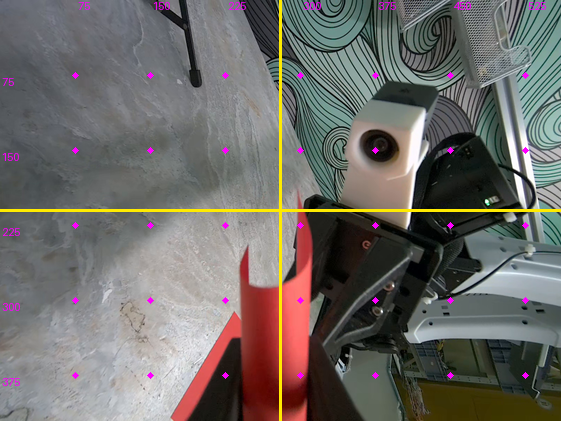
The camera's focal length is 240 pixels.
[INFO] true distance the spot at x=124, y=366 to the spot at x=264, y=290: 0.22 m
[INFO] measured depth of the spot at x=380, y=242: 0.16 m
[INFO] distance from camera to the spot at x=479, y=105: 0.52 m
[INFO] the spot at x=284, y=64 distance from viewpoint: 0.62 m
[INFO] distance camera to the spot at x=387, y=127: 0.14 m
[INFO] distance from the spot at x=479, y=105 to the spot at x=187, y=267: 0.65 m
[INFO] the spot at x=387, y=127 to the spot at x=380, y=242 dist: 0.07 m
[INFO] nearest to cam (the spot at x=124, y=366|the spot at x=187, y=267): The spot at x=124, y=366
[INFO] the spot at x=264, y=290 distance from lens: 0.06 m
